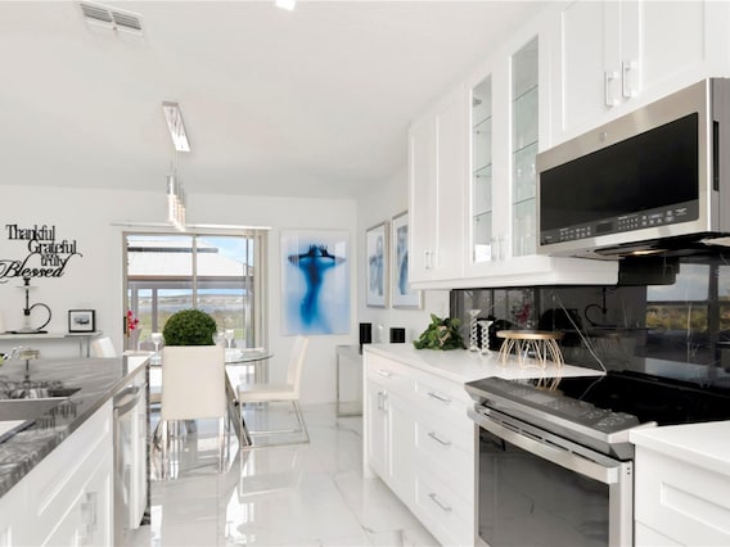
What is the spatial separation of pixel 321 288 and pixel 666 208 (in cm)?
449

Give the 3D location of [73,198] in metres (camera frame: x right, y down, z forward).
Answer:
(-3.02, -0.78, 5.02)

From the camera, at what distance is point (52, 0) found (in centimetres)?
226

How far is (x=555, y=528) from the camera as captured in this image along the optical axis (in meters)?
1.53

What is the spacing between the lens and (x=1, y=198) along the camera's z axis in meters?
4.82

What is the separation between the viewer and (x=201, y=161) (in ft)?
14.5

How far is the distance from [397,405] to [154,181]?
11.7ft

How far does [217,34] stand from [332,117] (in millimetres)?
1175

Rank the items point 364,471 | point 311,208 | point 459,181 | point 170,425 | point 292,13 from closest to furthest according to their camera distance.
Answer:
point 292,13 < point 459,181 < point 364,471 < point 170,425 < point 311,208

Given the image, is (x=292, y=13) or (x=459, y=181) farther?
(x=459, y=181)

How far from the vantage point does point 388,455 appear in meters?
2.96

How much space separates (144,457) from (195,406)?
1005 millimetres

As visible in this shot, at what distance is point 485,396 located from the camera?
1.82 meters

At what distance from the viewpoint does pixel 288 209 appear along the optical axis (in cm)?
570

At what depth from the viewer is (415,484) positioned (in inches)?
101

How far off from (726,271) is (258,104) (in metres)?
2.76

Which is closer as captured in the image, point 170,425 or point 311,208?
point 170,425

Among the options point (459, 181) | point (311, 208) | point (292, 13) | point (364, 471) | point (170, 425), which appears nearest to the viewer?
point (292, 13)

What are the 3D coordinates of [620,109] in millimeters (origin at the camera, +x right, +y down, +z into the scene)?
(828, -532, 1629)

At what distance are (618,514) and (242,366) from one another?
4.92m

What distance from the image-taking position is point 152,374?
5.64 m

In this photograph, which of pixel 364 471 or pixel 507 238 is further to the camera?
pixel 364 471

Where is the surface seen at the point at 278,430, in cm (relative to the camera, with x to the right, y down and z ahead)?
(-80, 145, 451)
